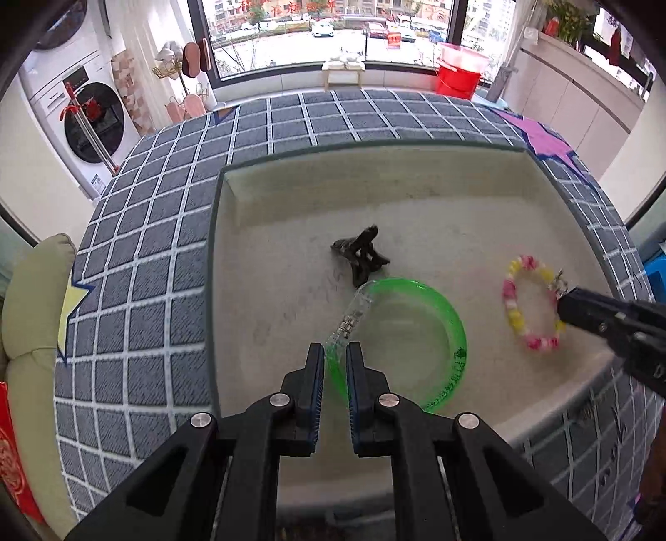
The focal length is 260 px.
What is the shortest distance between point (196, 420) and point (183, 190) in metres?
0.22

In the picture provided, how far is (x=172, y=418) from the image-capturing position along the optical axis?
11.9cm

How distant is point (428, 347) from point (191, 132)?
35.6cm

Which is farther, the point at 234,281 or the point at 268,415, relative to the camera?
the point at 234,281

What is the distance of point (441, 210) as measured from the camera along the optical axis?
0.587 feet

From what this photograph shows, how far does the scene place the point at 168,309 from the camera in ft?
0.49

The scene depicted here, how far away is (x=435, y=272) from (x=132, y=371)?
0.714ft

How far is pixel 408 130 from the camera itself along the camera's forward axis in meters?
0.23

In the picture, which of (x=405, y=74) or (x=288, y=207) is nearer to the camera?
(x=288, y=207)

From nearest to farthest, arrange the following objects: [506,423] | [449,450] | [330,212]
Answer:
[449,450] → [506,423] → [330,212]

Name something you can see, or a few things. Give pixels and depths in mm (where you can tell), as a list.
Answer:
- beige tray (291, 187): 180 mm
- green bangle (416, 346)
- clear hair clip (349, 319)

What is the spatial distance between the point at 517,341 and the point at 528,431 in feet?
0.20

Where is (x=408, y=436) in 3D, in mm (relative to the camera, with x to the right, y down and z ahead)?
(20, 42, 60)

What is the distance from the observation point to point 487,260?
16.0 centimetres

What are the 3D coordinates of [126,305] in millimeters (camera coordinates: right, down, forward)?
(-163, 16, 151)

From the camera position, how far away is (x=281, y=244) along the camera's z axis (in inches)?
6.55

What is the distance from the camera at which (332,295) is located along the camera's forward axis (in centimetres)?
15.0

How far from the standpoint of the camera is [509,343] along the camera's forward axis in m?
0.13
